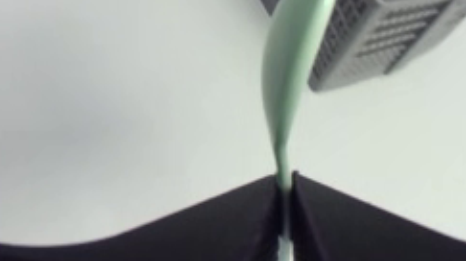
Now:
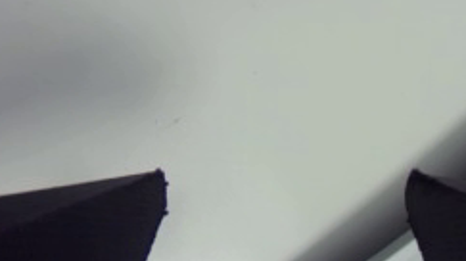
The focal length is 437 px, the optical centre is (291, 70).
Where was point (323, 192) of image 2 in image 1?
out of view
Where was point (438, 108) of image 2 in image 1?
out of view
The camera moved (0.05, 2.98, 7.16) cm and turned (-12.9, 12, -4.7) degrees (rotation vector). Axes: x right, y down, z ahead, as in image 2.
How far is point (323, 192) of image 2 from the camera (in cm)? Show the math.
Match in image 1: out of view, so can't triangulate
Depth by eye ≈ 24.0 cm
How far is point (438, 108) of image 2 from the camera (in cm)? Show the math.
Match in image 1: out of view, so can't triangulate
Depth by eye ≈ 30.0 cm
